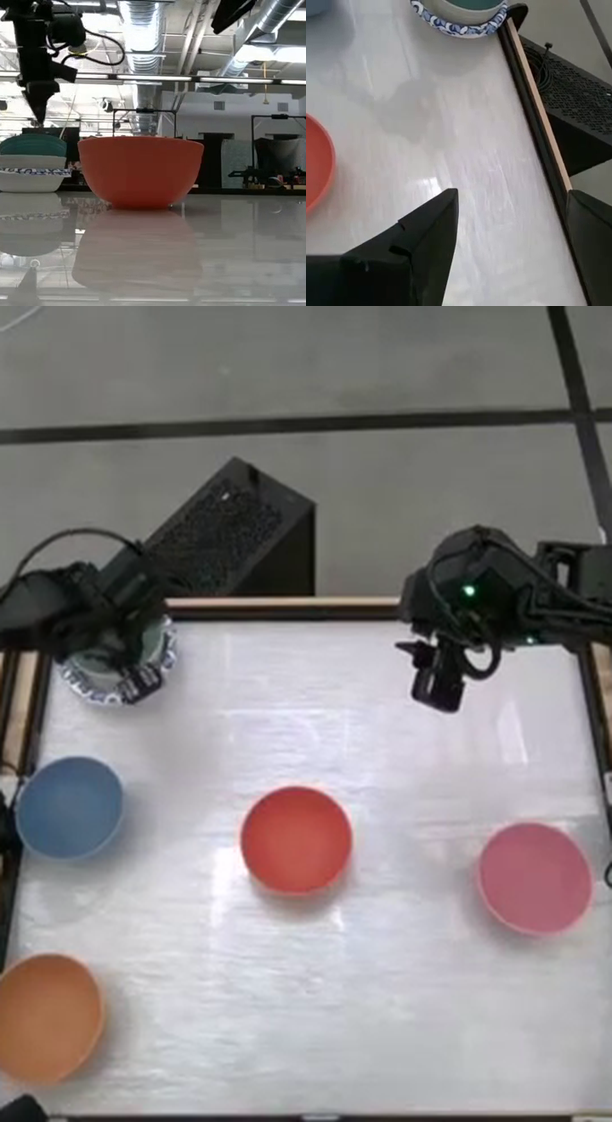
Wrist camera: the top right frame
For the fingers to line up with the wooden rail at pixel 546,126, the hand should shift 3.9 inches to the right.
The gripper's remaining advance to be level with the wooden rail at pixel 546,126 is 15.3 inches.
